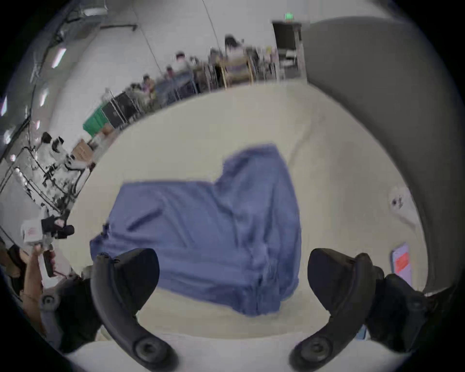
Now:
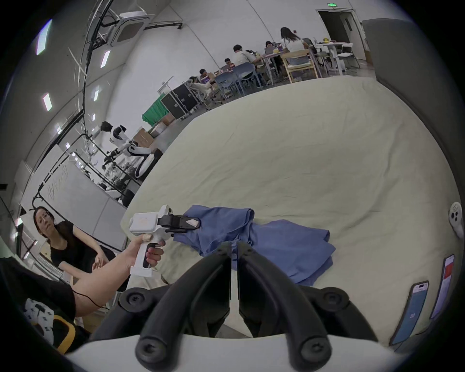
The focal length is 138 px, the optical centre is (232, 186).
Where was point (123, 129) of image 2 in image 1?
[61, 141]
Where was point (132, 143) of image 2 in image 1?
[69, 157]
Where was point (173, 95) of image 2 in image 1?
[114, 102]
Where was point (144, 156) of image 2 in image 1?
[81, 171]
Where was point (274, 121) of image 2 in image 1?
[185, 129]
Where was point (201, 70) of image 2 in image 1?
[145, 77]
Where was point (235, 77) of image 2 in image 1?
[173, 85]
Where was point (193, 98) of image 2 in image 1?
[133, 106]
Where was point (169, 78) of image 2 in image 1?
[112, 83]
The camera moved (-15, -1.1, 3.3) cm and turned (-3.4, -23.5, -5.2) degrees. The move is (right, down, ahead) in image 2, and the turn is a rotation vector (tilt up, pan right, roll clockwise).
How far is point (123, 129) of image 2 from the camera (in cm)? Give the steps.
In image 1: (61, 141)
Lens distortion: too large to triangulate
Estimated depth ≈ 188.1 cm
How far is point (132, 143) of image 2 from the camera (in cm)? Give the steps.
In image 1: (69, 157)
Lens distortion: too large to triangulate
Estimated depth ≈ 206.5 cm
